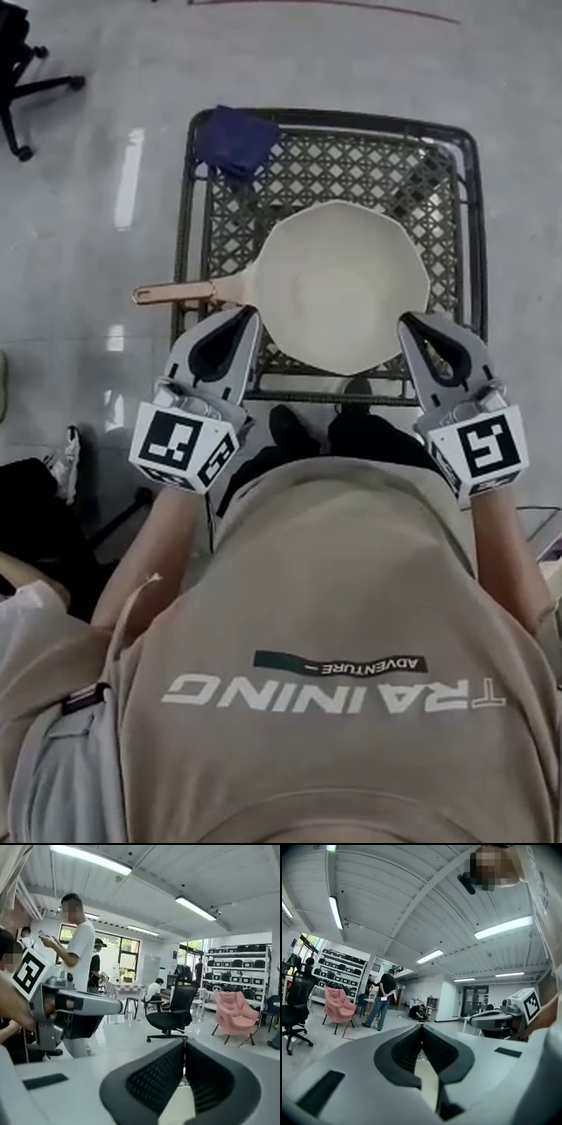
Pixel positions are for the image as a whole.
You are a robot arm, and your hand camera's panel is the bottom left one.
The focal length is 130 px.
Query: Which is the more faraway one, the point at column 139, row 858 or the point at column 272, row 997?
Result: point at column 272, row 997
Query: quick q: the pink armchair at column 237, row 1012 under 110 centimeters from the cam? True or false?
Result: False.
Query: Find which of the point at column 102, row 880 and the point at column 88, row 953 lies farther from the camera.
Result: point at column 102, row 880
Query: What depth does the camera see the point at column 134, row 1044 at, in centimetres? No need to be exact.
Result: 206
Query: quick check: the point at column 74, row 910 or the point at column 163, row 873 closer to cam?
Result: point at column 74, row 910
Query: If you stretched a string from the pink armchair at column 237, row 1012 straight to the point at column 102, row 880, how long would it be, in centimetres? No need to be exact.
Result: 381
